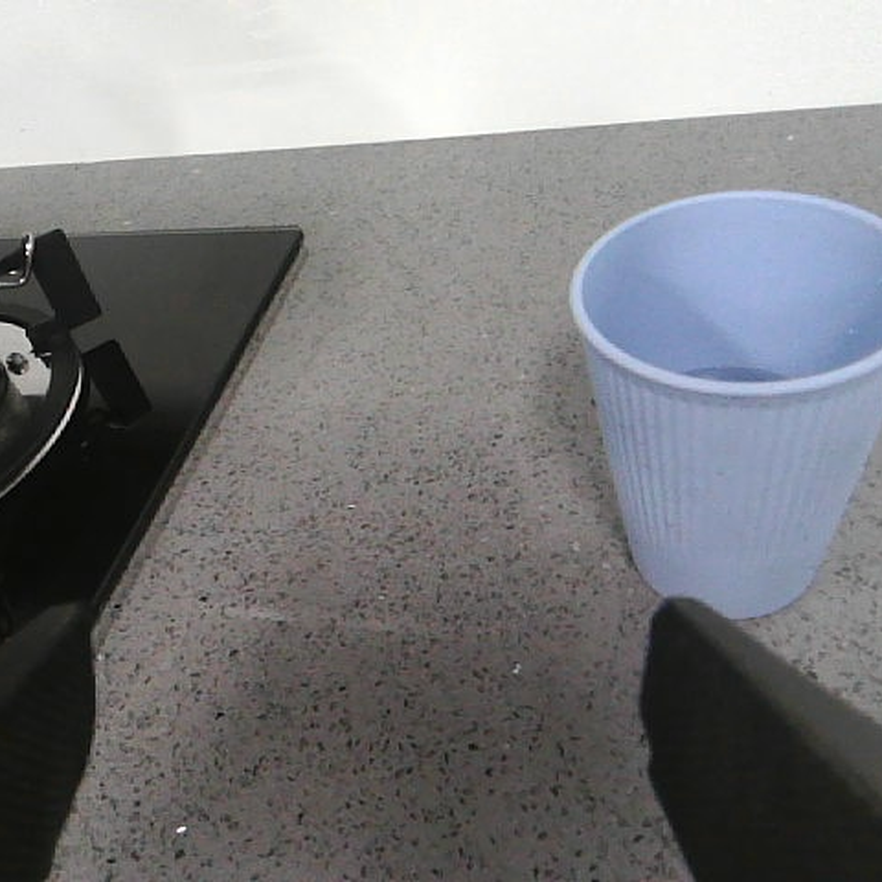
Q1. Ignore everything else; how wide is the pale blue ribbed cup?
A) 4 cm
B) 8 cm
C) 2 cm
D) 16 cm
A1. B

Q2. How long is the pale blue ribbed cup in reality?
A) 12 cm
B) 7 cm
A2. A

